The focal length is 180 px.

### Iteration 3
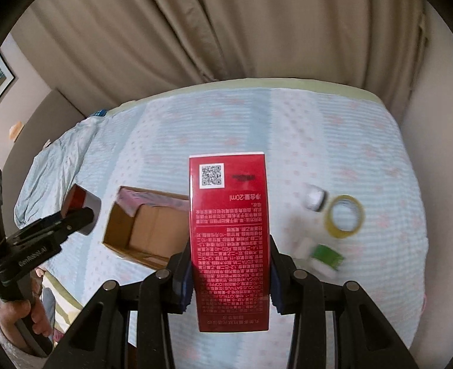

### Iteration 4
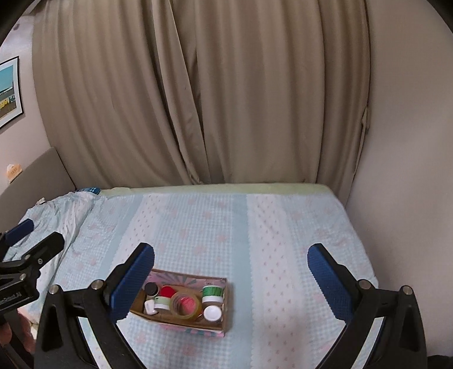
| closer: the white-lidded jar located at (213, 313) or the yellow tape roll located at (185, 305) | the white-lidded jar |
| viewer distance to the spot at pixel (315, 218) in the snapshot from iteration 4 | 76.7 cm |
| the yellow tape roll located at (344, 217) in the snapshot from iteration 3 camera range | 36.8 cm |
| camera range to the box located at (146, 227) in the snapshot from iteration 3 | 48.2 cm |
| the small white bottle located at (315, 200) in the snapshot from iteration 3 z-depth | 36.8 cm |
